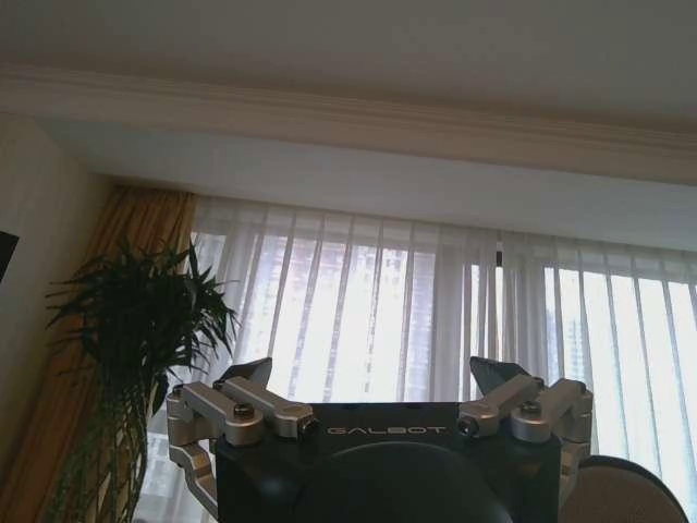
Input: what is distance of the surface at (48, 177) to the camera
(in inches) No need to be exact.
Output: Estimated at 85 inches.
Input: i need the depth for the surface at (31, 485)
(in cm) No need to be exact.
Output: Around 209 centimeters.
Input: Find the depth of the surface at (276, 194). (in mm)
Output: Somewhere near 2519 millimeters.
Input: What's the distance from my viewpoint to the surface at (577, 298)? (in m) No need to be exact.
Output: Depth: 2.66 meters.
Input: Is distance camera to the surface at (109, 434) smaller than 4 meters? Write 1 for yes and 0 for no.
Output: 1
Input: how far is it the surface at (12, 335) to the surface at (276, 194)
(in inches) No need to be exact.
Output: It's about 59 inches.
